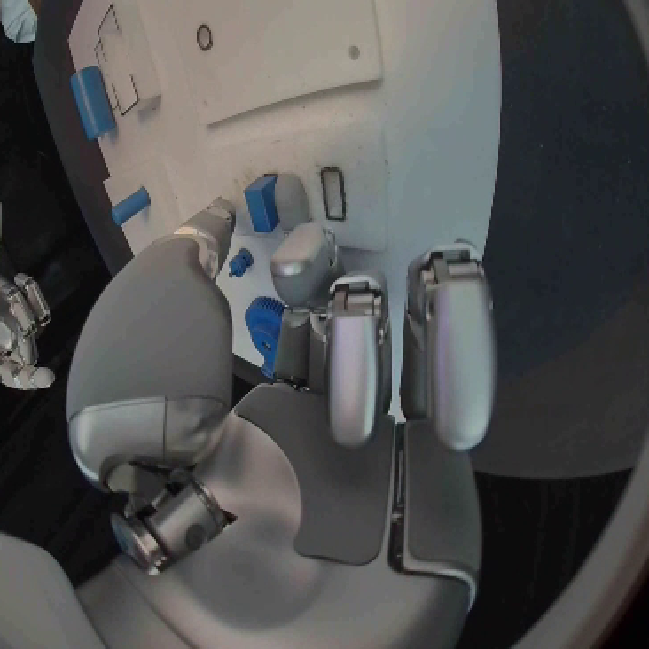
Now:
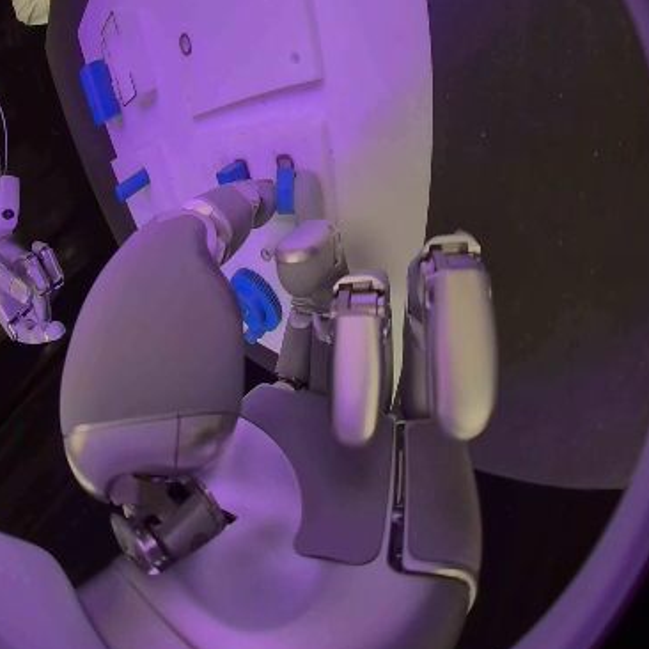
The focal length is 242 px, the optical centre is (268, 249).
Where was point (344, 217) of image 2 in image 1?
[396, 236]
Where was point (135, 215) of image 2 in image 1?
[132, 242]
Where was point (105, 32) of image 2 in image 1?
[102, 31]
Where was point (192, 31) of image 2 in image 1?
[214, 21]
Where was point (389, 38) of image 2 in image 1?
[457, 38]
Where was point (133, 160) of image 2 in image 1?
[130, 178]
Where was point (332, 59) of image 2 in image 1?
[394, 57]
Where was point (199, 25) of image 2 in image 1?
[224, 14]
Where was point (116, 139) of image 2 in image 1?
[109, 156]
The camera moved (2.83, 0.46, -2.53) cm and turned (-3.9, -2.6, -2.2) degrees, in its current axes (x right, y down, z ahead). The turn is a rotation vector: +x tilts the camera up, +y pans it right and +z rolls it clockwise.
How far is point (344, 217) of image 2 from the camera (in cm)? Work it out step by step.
Same point in image 1: (396, 236)
Lens distortion: too large to triangulate
Estimated depth ≈ 14.0 cm
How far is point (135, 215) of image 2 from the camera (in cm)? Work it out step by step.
Same point in image 1: (132, 242)
Lens distortion: too large to triangulate
Estimated depth ≈ 33.4 cm
